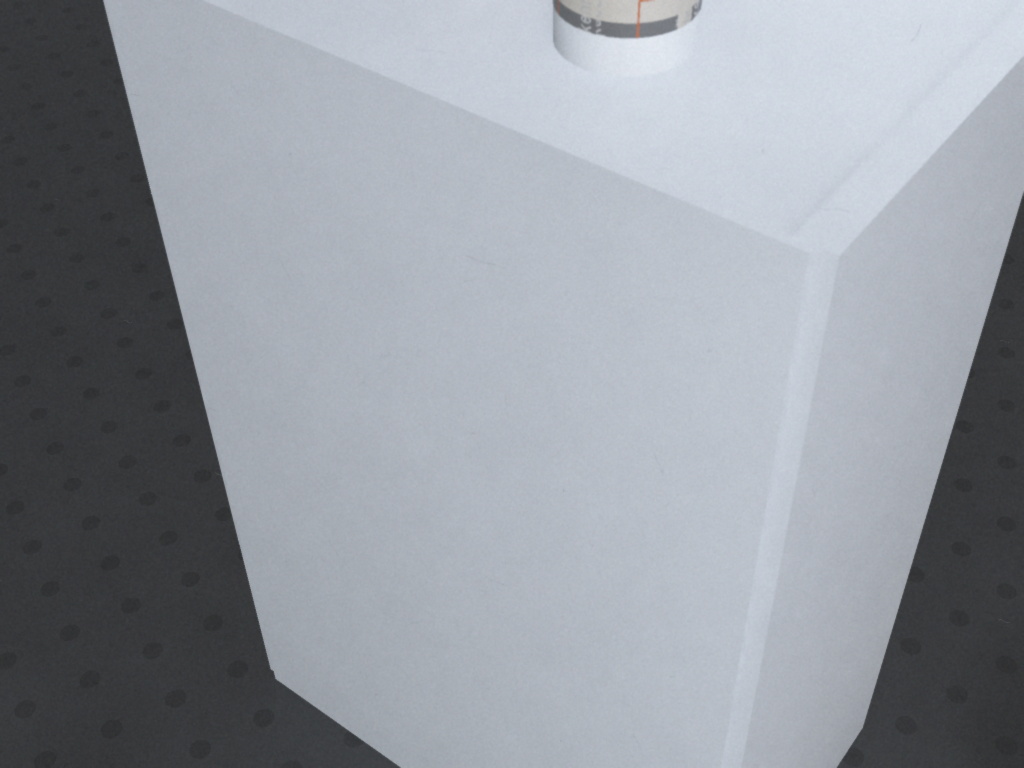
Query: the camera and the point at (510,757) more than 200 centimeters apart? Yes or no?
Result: No.
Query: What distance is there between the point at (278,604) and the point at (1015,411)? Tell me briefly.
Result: Approximately 59.9 centimeters.
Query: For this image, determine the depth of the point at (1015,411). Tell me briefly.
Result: Its depth is about 107.2 centimeters.
